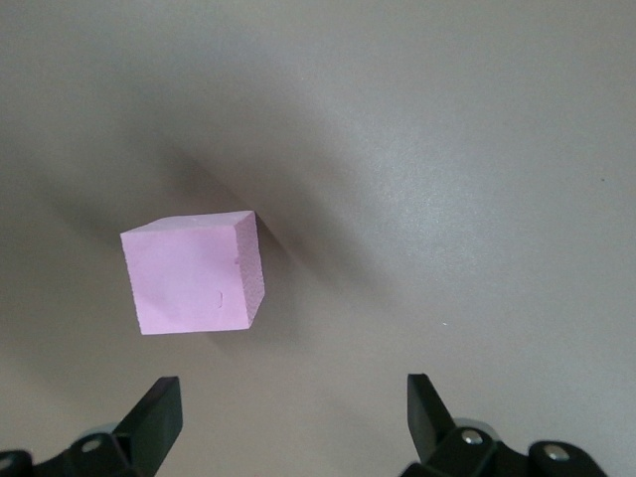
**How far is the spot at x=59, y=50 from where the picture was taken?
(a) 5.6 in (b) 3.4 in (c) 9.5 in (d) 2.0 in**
c

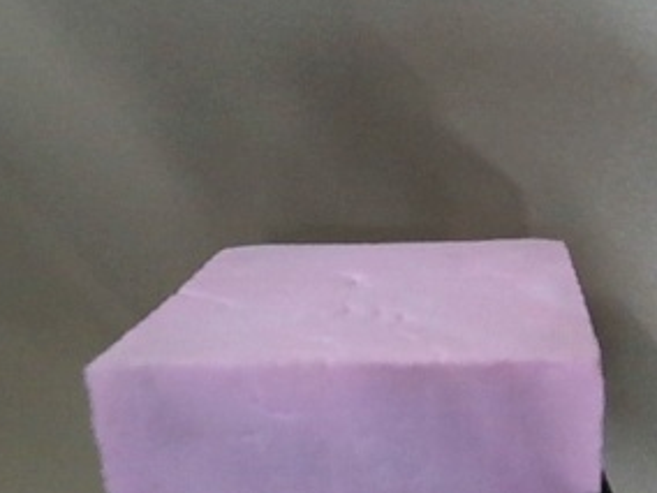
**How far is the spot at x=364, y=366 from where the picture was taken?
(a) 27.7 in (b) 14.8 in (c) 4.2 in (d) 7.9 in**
c

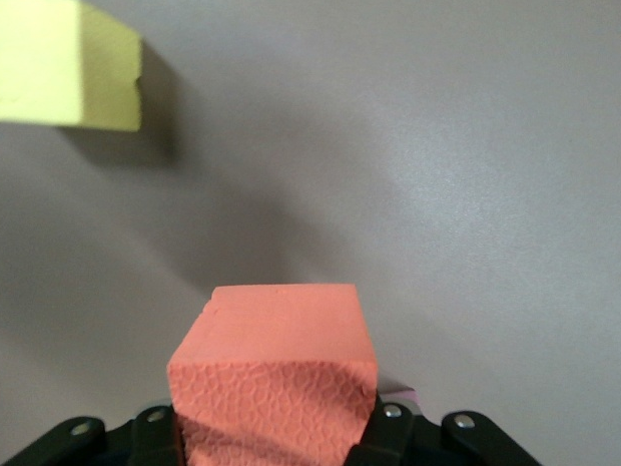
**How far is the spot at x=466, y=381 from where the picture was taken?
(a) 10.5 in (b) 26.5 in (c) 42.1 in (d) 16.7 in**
a

